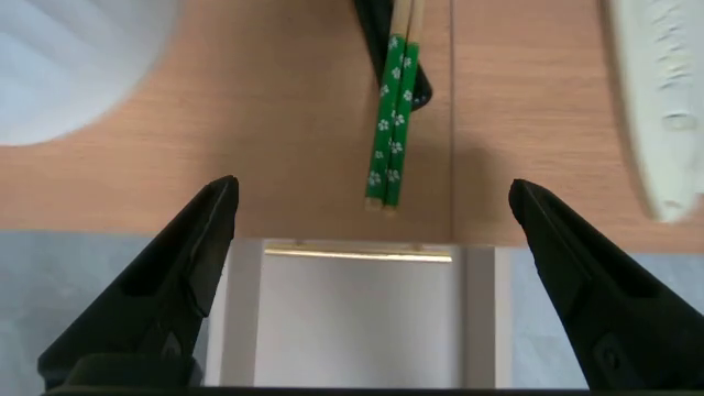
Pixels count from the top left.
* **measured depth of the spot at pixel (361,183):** 19 cm.
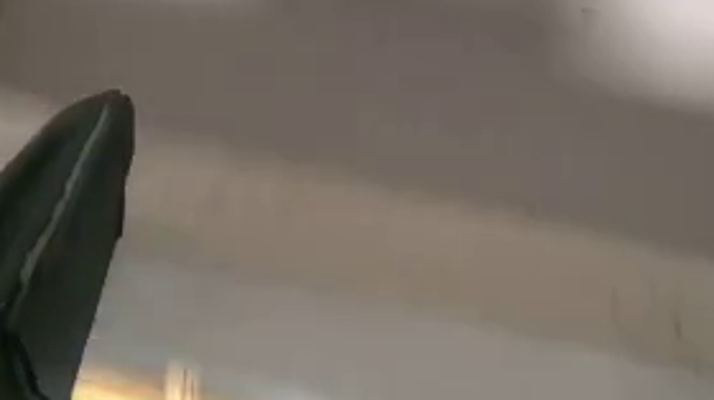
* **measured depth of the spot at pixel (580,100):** 34 cm.
